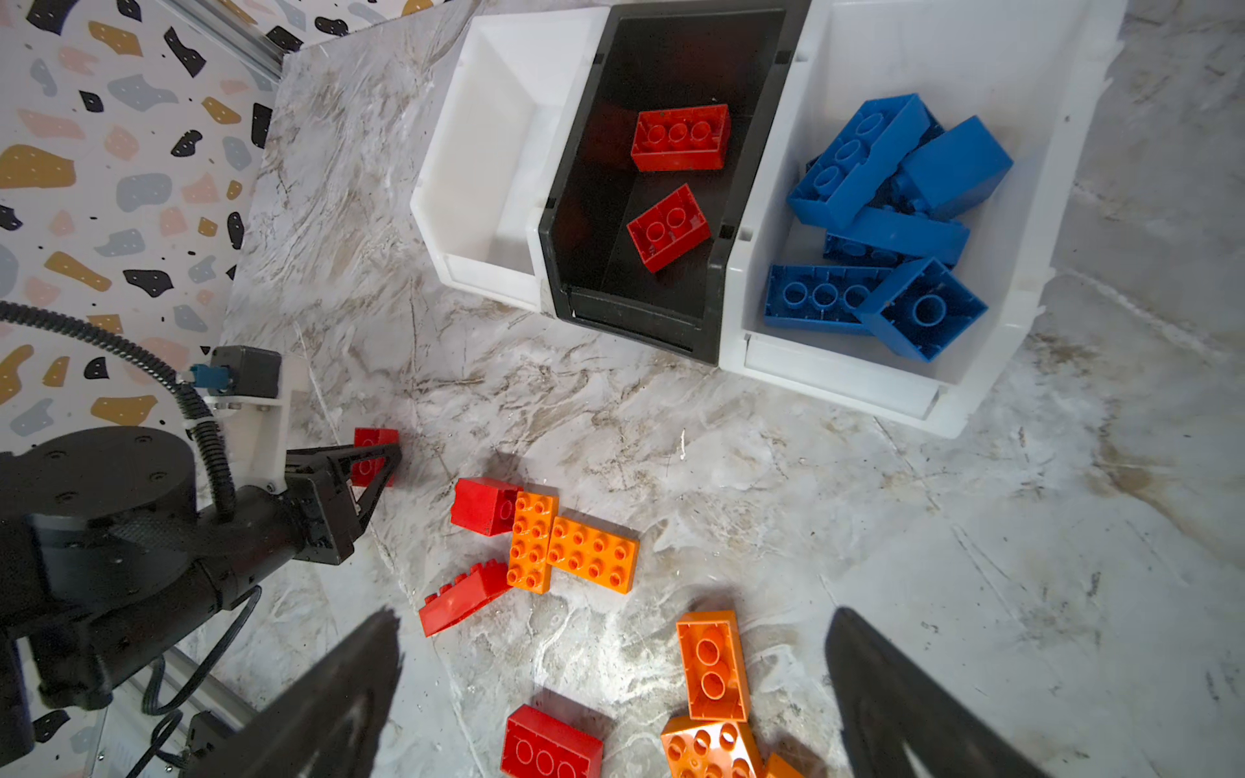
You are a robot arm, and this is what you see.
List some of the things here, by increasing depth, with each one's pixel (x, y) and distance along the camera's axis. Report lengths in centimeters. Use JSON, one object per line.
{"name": "blue toy brick", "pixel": [920, 308], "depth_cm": 20.2}
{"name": "white plastic bin", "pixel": [1033, 70], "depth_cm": 20.5}
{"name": "blue toy brick", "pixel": [871, 146], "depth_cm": 21.6}
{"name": "blue toy brick", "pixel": [950, 174], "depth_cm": 22.2}
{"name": "blue toy brick", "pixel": [917, 235], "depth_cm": 22.3}
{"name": "orange toy brick", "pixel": [692, 748], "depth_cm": 24.3}
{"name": "blue toy brick", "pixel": [813, 298], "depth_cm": 24.8}
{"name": "orange toy brick", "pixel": [711, 646], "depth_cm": 25.7}
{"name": "black plastic bin", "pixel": [739, 54], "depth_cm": 25.9}
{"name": "orange toy brick", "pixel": [608, 560], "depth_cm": 29.3}
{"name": "orange toy brick", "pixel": [528, 570], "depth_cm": 31.6}
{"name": "white plastic bin", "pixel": [515, 92], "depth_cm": 36.3}

